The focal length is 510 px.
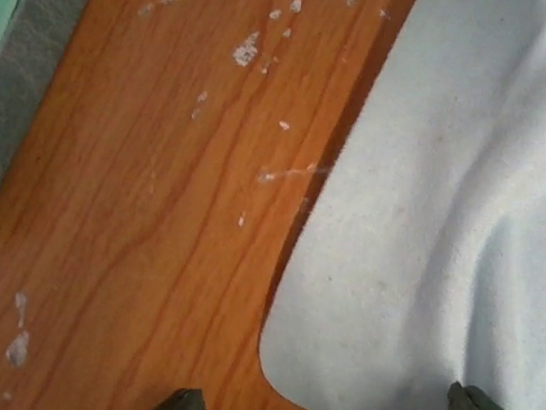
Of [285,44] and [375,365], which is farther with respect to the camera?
[285,44]

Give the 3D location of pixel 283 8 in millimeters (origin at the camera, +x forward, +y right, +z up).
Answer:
(124, 3, 47)

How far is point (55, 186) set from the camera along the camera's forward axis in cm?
11.8

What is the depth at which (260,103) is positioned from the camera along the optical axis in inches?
4.63

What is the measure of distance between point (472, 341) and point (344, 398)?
2.8 centimetres

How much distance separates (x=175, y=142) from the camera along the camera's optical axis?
4.62 inches

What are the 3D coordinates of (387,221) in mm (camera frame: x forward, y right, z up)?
(106, 24, -4)

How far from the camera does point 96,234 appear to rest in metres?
0.113

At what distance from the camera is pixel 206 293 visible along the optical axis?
0.107m

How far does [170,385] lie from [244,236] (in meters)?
0.034

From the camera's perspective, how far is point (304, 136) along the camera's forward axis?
0.114m

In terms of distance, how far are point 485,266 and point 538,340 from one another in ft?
0.059

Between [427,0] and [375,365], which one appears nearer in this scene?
[375,365]

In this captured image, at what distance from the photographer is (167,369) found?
0.104 metres

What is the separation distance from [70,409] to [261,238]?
0.052m

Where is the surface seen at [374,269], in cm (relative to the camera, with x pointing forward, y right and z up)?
(10.4, 2.1, -1.3)

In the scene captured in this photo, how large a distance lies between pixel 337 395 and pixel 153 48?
0.292 feet

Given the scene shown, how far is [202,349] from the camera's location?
0.340 ft

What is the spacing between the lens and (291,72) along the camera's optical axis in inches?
4.68
